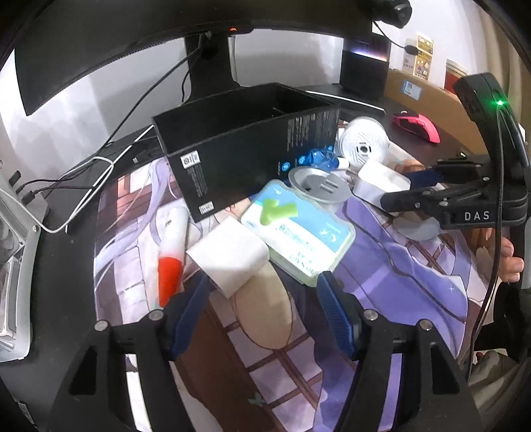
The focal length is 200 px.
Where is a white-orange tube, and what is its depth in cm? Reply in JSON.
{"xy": [170, 245], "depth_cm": 14.3}
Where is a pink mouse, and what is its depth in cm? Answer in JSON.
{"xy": [418, 126], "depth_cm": 29.3}
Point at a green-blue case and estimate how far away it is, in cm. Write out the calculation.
Location: (299, 232)
Opposite edges: (252, 202), (339, 262)
Apparent size = sqrt((339 - 252)**2 + (262 - 202)**2) = 106 px
Actual size ~ 7.8 cm
Distance from the camera = focal length * actual size / apparent size = 200 * 7.8 / 106 = 14.7 cm
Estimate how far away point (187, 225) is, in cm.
17.9
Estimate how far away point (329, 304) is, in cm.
8.8
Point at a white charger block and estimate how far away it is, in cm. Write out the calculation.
Location: (229, 257)
Opposite edges: (211, 231), (251, 277)
Apparent size = sqrt((251 - 211)**2 + (277 - 231)**2) = 61 px
Actual size ~ 4.2 cm
Distance from the camera = focal length * actual size / apparent size = 200 * 4.2 / 61 = 13.8 cm
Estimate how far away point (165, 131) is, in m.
0.205
